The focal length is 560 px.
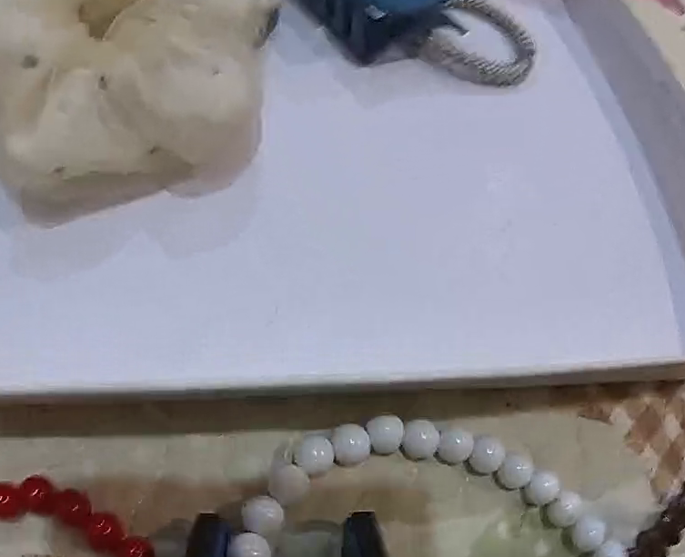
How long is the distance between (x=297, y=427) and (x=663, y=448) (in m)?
0.116

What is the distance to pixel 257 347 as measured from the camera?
135 mm

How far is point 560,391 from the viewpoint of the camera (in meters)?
0.150

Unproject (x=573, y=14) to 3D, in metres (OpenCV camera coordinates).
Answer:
(0.117, -0.138, 0.244)

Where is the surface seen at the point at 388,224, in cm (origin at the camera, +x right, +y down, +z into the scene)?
(1.3, -1.6, 15.9)

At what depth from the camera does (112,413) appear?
0.403ft

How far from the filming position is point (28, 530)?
0.106m

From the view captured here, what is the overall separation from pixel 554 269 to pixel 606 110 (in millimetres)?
97

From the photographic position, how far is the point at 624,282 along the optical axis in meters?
0.172

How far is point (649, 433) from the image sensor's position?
15.1 cm

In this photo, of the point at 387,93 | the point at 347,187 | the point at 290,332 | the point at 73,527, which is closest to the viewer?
the point at 73,527

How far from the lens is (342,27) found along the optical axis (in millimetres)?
184

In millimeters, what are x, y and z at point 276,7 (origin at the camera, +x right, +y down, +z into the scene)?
(-21, -100, 187)

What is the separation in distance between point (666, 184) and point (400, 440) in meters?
0.154

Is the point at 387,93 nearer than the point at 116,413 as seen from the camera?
No

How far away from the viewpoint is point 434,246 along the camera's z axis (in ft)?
0.523

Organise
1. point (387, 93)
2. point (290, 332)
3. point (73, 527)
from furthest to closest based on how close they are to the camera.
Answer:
point (387, 93)
point (290, 332)
point (73, 527)

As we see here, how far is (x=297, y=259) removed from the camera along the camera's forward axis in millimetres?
148

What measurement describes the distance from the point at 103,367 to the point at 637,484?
15.3 cm

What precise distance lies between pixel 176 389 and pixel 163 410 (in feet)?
0.109

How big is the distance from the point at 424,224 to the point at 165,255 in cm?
7.3

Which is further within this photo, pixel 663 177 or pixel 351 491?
pixel 663 177

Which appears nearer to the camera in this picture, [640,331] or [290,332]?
[290,332]
